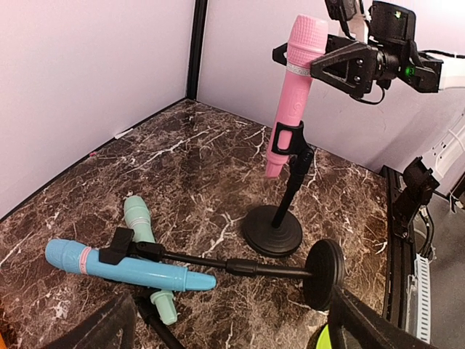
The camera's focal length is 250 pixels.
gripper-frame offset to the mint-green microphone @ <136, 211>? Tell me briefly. It's 15cm left, 12cm down and 27cm forward.
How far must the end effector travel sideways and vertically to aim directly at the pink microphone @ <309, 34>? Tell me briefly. About 9cm right and 13cm up.
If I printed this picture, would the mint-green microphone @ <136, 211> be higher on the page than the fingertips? Yes.
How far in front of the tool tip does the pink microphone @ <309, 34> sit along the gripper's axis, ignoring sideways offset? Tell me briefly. Looks like 21cm.
